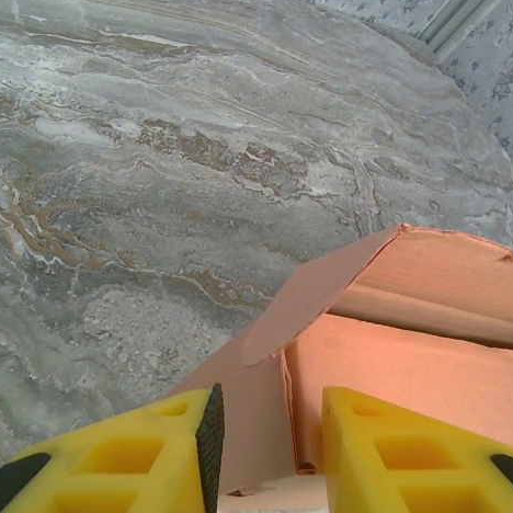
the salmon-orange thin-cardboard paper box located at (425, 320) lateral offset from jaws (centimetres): 4.9 to the right
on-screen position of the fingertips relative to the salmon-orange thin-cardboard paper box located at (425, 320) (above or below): below
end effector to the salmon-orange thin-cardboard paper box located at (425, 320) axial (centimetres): 4.3
